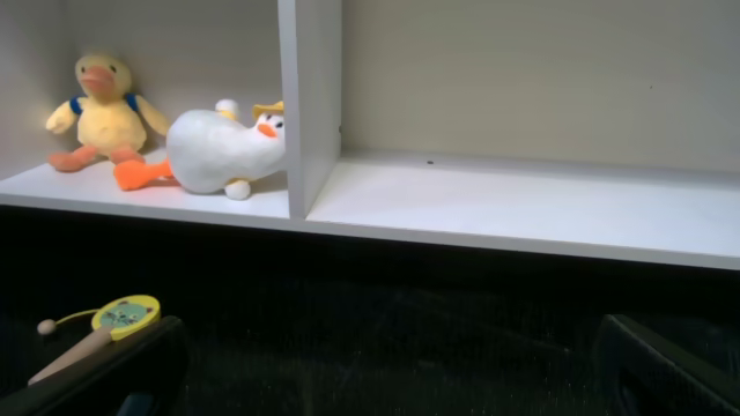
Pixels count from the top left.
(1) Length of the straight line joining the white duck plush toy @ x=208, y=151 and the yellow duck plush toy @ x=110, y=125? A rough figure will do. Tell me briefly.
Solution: Best guess: 17 centimetres.
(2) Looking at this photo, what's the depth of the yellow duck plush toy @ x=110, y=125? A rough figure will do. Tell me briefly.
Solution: Close to 41 centimetres.
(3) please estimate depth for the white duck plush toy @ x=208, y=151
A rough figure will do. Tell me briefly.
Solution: The white duck plush toy @ x=208, y=151 sits about 33 centimetres away.
